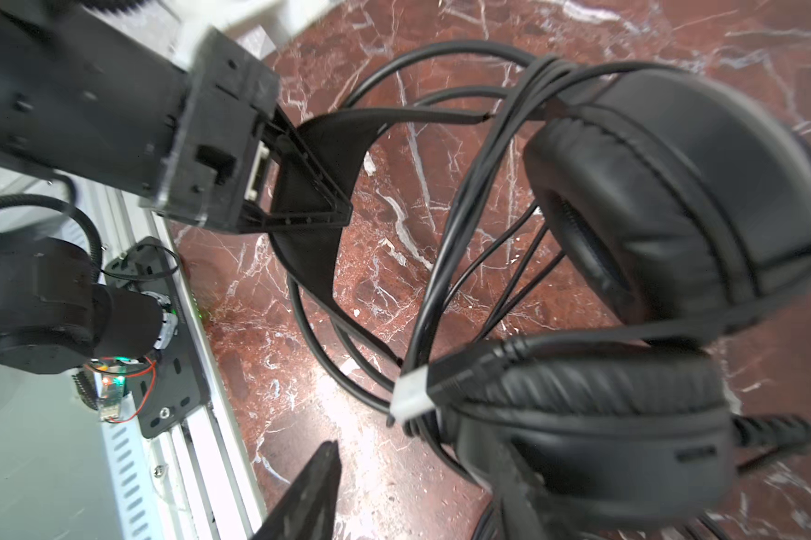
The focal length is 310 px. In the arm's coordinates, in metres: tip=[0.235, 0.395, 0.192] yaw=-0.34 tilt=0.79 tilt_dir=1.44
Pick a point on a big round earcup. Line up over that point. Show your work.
Big round earcup: at (700, 200)
Spot straight below the gripper: (450, 407)
Gap right in the image ≈ 0.080 m
Gap up in the image ≈ 0.060 m
Image right, in the arm's axes = (cos(yaw), sin(yaw)) = (cos(-0.34), sin(-0.34)) = (0.943, -0.333)
Image up, in the arm's axes = (-sin(yaw), cos(yaw)) = (0.333, 0.943)
Move = gap right × image right + gap up × image up = 0.080 × (0.943, -0.333) + 0.060 × (0.333, 0.943) = (0.095, 0.030) m
Target = tip + move = (0.235, 0.395) + (0.095, 0.030) = (0.330, 0.425) m
Distance to move = √(0.095² + 0.030²) = 0.100 m
Lined up before moving (within 0.02 m)? 0.100 ≥ 0.02, so no
